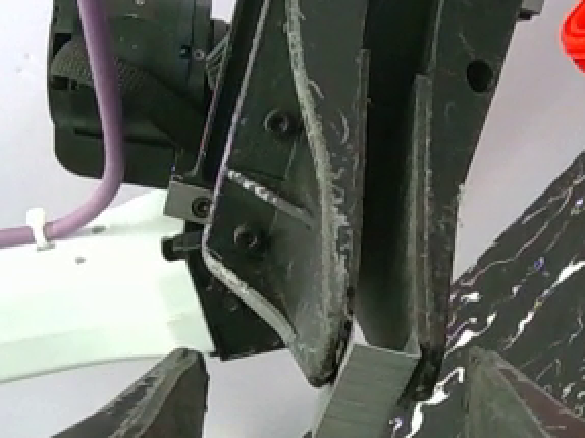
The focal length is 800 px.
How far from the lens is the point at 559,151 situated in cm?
80.3

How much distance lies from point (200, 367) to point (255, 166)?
7.6 centimetres

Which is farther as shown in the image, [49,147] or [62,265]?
[49,147]

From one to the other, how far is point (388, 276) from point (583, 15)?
33.7 centimetres

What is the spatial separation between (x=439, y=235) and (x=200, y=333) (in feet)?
0.592

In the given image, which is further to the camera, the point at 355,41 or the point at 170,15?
the point at 170,15

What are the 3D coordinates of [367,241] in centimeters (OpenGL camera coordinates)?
(1.7, -0.5, -18.2)

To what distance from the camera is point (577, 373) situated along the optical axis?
1.934ft

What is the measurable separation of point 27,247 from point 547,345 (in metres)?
0.443

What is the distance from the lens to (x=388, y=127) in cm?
19.1

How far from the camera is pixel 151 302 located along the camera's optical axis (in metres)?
0.318

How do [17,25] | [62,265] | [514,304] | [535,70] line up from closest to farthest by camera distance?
[62,265] < [17,25] < [514,304] < [535,70]

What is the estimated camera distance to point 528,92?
783mm

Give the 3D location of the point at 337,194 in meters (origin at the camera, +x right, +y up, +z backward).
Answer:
(0.009, 0.005, -0.157)

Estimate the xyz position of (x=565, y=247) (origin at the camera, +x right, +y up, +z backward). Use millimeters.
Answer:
(244, -25, -698)

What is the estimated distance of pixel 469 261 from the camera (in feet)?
2.583

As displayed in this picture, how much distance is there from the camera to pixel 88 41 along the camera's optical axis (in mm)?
262

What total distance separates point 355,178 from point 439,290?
28 millimetres

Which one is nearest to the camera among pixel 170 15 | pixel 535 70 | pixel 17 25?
pixel 170 15

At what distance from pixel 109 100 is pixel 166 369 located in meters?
0.157

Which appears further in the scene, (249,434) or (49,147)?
(249,434)

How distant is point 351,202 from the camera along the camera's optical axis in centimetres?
15.6

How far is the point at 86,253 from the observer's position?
0.322 m
